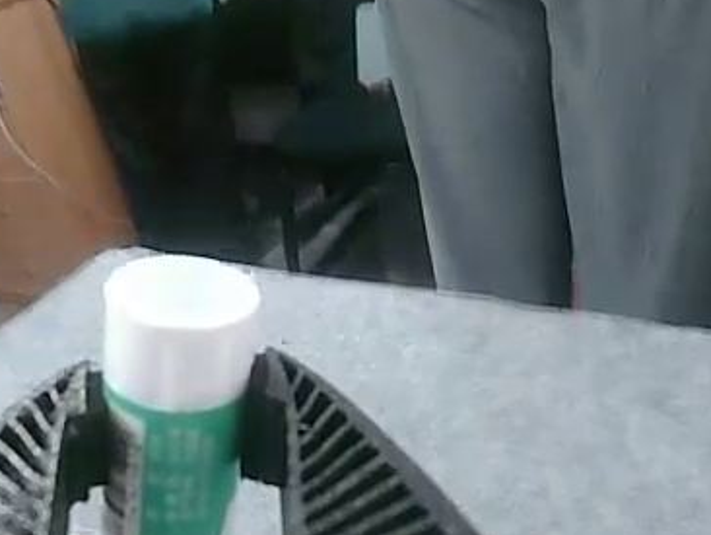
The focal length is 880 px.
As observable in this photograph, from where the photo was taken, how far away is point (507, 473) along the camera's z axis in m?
0.46

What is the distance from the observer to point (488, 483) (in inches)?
18.08

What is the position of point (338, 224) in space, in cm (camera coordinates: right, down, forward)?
(-3.3, -8.6, 179.4)

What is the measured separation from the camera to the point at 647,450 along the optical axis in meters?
0.46

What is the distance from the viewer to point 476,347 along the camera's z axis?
568mm

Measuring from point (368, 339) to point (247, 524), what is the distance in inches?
6.88

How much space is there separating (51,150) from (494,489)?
147.9cm

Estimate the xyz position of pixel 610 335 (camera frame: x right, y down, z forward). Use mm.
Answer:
(150, 40, 550)

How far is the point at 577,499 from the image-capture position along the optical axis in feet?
1.44

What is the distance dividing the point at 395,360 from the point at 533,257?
29.3 cm

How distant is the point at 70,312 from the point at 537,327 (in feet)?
1.25

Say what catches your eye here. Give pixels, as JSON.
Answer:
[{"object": "glue stick", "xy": [169, 499]}]

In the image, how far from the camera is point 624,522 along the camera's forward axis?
1.385 feet

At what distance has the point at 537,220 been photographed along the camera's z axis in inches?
31.70

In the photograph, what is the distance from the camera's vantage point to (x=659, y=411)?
1.596ft
